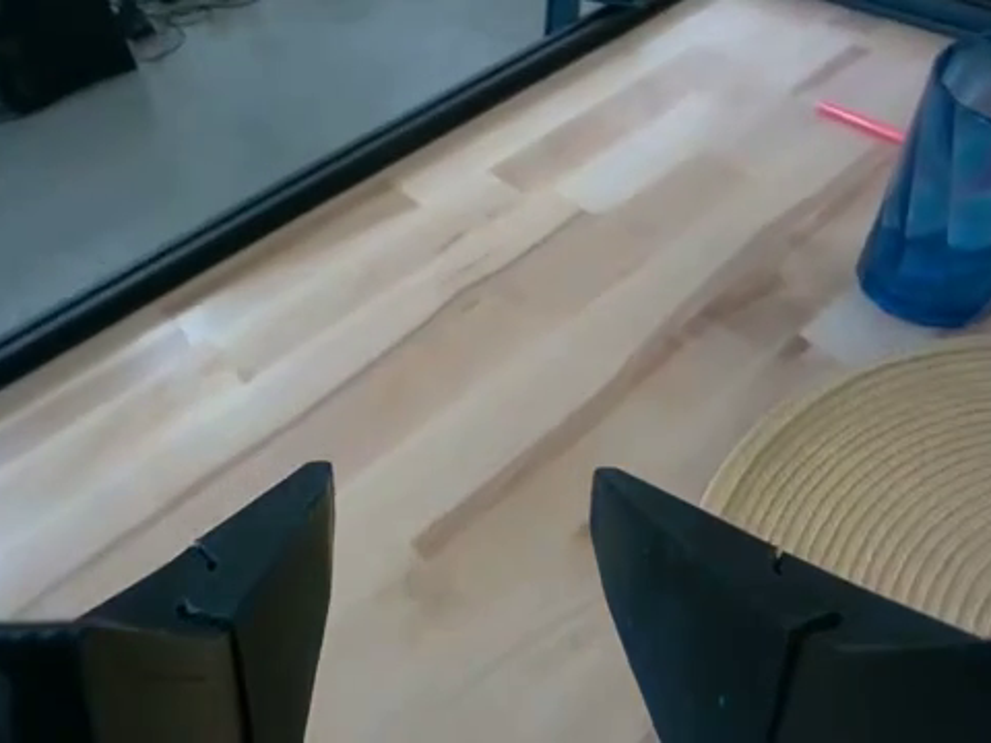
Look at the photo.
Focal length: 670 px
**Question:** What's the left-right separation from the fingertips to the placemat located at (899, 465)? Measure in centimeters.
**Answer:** Right: 20.7 centimeters.

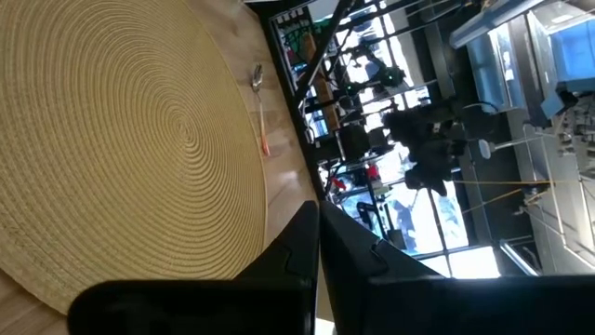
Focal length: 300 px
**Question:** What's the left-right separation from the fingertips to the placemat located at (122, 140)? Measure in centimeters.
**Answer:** Left: 14.0 centimeters.

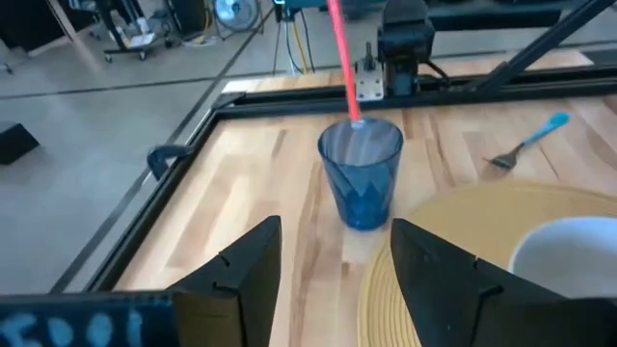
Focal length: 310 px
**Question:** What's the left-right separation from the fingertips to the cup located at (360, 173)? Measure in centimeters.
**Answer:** Right: 3.8 centimeters.

